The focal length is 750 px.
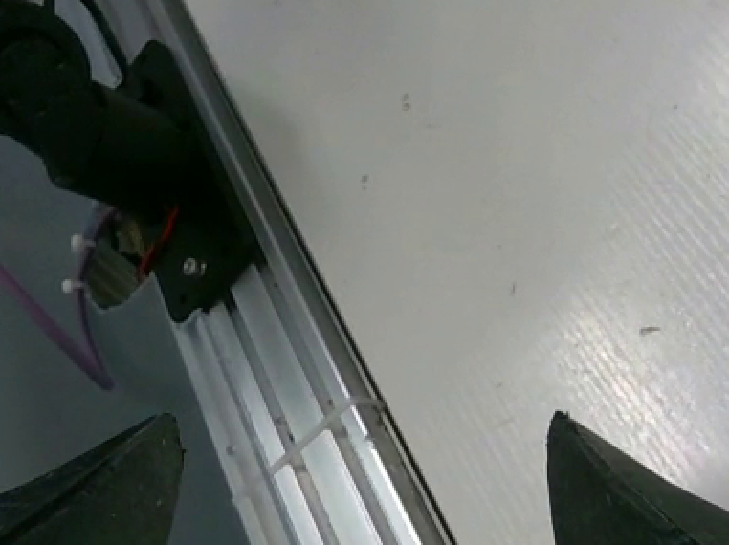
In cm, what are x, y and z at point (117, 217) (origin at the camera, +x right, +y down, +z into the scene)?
(-16.3, -3.6, 50.6)

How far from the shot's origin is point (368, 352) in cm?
34.3

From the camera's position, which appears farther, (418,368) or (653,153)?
(418,368)

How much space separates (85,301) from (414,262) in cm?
27.1

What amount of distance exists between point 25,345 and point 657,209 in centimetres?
46.2

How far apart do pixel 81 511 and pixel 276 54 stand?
0.375 meters

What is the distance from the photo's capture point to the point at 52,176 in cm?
40.0

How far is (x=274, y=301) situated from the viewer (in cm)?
39.0

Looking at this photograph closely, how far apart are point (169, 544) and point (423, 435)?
176 millimetres

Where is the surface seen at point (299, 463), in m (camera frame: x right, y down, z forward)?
(-0.031, 0.091, 0.354)

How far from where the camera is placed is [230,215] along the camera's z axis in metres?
0.414

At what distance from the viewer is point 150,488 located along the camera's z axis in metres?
0.127

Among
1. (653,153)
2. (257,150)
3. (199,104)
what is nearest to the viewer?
(653,153)

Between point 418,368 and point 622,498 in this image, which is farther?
point 418,368

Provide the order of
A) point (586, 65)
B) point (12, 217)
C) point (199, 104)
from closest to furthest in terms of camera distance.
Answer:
point (586, 65)
point (199, 104)
point (12, 217)

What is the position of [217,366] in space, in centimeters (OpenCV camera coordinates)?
(-8.0, 5.1, 40.7)

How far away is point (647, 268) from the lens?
267mm

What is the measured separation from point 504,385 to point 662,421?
0.211 feet

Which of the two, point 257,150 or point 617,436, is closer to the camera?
point 617,436

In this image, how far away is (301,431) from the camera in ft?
1.171

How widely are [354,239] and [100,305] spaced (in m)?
0.219

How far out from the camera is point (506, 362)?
0.971 feet

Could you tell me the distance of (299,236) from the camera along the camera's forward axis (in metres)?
0.404
